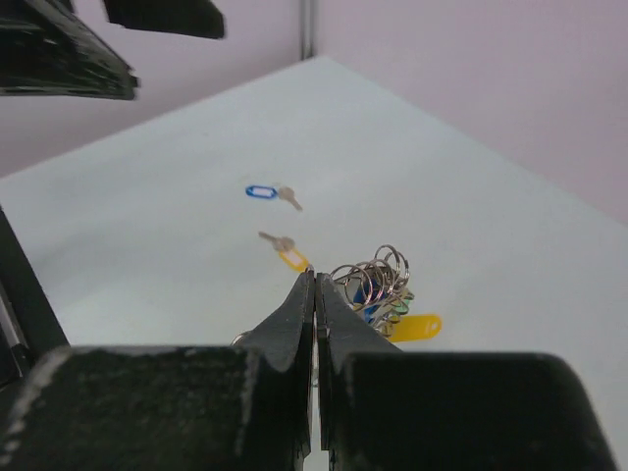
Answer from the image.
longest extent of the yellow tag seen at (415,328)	58 mm
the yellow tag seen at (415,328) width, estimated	29 mm
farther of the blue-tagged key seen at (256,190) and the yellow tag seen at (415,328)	the blue-tagged key
